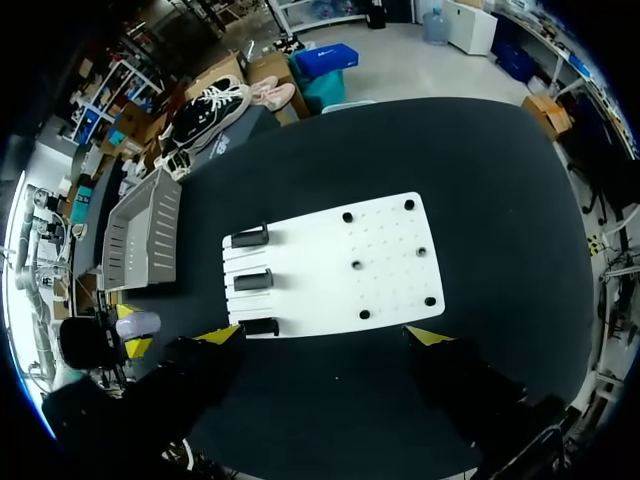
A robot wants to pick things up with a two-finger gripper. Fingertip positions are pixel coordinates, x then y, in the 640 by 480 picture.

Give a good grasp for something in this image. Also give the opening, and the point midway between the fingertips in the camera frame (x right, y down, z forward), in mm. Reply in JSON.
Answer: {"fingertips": [[258, 266], [262, 297]], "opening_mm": 42, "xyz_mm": [-87, 42, 276]}

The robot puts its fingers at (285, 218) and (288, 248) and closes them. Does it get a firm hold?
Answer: No

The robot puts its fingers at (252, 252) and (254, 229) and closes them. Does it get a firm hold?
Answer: Yes

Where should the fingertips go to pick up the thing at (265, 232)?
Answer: [[255, 226], [256, 254]]

